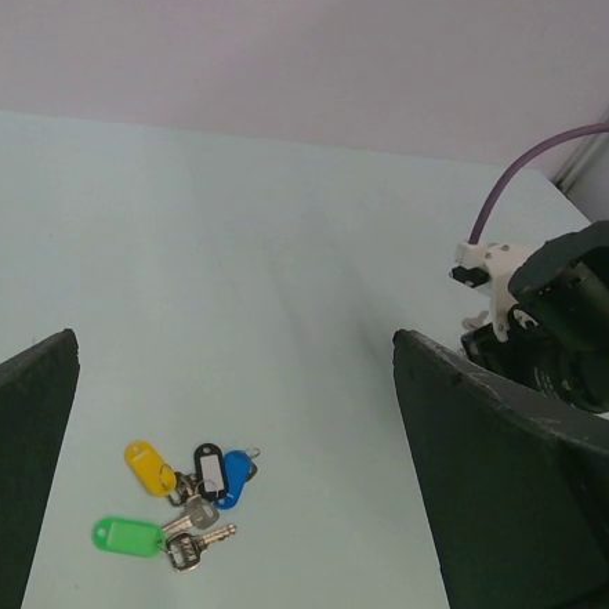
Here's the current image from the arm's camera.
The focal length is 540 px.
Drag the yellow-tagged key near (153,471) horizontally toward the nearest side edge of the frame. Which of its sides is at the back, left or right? right
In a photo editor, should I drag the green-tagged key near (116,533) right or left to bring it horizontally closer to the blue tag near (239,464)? right
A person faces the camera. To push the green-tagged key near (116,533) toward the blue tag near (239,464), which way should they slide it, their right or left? left
